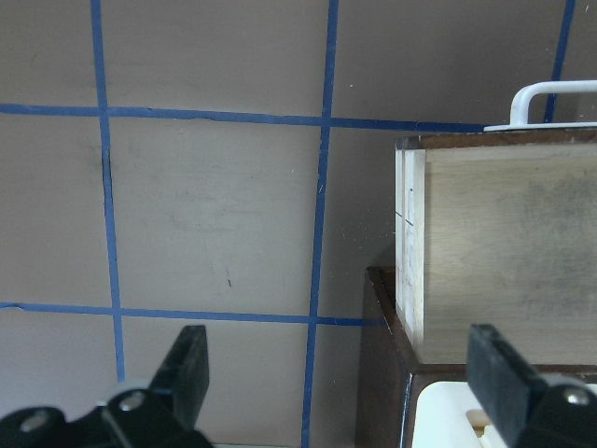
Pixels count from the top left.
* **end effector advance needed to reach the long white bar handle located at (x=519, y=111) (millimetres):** 186
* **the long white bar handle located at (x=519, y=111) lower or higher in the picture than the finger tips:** higher
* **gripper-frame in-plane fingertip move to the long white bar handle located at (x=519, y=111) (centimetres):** right 14.1; up 8.5
